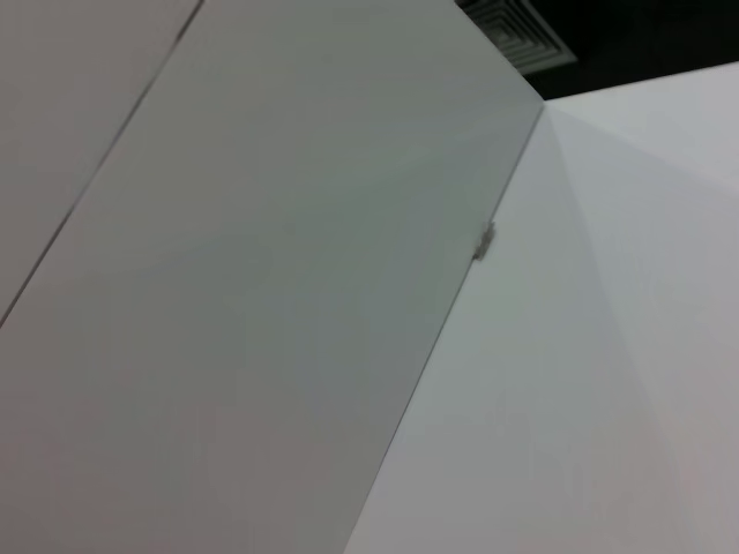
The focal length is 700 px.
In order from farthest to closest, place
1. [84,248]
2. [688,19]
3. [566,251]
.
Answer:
[688,19] → [566,251] → [84,248]

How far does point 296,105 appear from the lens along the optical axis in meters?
0.682

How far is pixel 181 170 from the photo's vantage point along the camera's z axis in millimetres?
624

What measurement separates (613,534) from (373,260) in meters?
0.355

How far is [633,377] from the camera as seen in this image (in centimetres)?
59.7

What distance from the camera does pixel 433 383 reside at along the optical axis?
78.7 centimetres

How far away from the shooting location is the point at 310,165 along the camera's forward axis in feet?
2.289

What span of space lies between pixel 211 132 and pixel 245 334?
19.2 cm

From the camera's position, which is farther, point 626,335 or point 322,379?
point 322,379

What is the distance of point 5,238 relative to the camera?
0.554 metres

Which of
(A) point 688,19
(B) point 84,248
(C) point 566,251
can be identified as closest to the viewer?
(B) point 84,248

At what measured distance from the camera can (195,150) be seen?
629mm

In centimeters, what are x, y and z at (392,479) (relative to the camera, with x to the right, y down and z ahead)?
(1.6, 22.0, 77.0)

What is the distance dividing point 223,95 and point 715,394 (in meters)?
0.482

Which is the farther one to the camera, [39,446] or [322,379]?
[322,379]

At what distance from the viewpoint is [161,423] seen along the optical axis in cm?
64.1

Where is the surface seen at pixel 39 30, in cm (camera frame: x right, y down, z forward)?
(-26.2, -19.3, 54.7)

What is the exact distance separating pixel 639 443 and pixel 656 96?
37.7 centimetres

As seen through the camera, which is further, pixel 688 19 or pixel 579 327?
pixel 688 19

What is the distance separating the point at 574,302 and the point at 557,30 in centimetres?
279.9

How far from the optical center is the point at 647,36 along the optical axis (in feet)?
9.448

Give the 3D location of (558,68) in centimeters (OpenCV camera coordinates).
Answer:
(83.5, -97.3, 325.1)

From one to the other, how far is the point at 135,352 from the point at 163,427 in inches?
2.99
